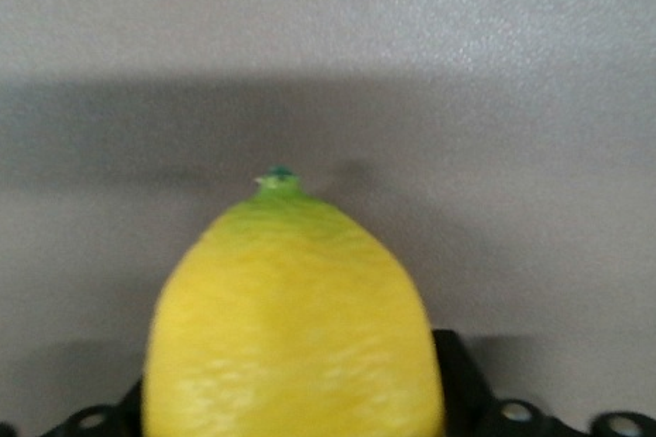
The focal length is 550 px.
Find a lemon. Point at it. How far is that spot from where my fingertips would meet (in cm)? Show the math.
Where the fingertips would meet: at (318, 348), depth ≈ 16.4 cm
Lemon: at (292, 372), depth ≈ 9.0 cm
Ahead = object depth − fingertip depth = 9.0 − 16.4 = -7.4 cm
Right of the fingertips ≈ 0.1 cm
Down from the fingertips ≈ -2.3 cm
Distance = √(ahead² + right² + down²) = √((-7.4)² + 0.1² + (-2.3)²) = 7.7 cm
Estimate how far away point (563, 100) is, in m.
0.14
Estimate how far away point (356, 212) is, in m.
0.14
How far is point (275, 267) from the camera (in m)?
0.10
